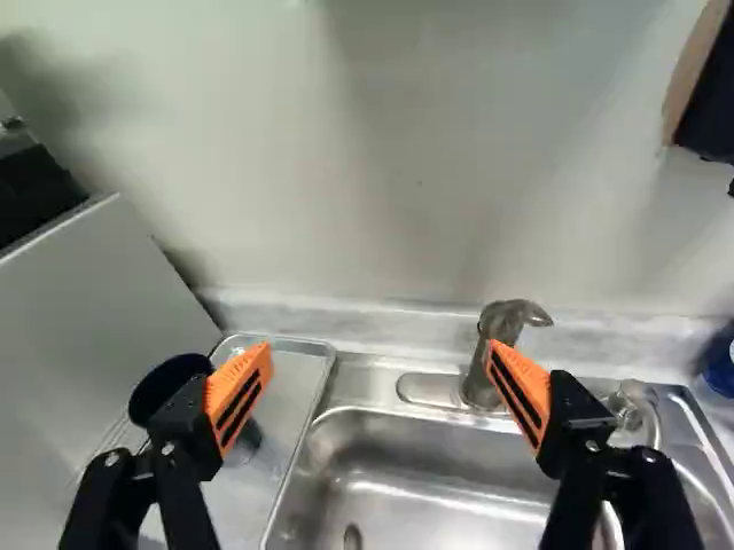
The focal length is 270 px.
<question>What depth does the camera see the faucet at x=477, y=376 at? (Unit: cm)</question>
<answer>37.1 centimetres</answer>
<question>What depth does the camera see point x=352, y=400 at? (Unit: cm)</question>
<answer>44.9 centimetres</answer>
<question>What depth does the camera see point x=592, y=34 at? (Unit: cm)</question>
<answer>22.6 centimetres</answer>
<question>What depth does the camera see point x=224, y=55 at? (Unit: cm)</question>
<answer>28.6 centimetres</answer>
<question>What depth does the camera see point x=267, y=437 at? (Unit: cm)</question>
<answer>41.3 centimetres</answer>
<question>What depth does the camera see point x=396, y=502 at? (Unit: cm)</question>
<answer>50.3 centimetres</answer>
